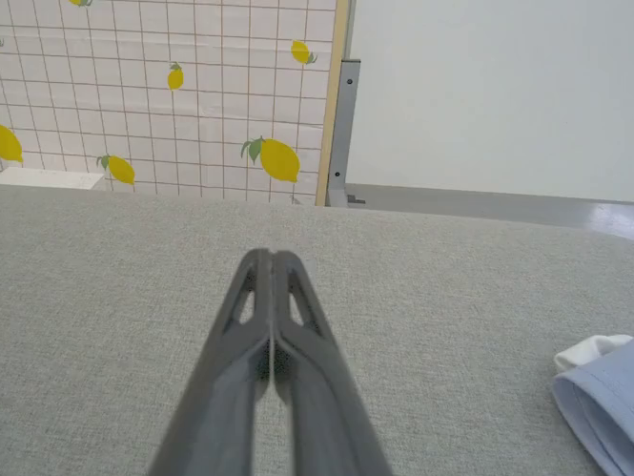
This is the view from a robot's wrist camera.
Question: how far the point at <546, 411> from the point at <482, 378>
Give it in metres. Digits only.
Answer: 0.035

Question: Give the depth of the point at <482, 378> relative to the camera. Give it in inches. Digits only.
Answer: 11.3

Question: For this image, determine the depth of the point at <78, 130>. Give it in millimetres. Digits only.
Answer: 915

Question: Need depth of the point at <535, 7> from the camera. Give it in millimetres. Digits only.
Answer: 970

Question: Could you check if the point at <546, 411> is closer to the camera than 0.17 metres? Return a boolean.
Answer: False

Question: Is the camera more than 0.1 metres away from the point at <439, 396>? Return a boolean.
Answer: True

